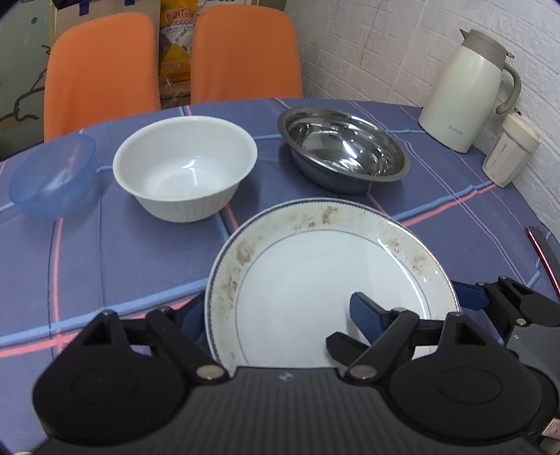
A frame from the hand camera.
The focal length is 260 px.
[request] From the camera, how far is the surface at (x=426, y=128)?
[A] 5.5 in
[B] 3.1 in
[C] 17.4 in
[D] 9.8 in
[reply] C
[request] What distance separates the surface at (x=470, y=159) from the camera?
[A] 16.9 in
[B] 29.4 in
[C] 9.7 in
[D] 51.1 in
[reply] A
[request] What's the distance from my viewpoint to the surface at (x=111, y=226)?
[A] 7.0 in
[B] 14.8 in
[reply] A
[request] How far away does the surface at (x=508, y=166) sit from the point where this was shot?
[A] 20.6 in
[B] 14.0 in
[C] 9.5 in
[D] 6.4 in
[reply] B
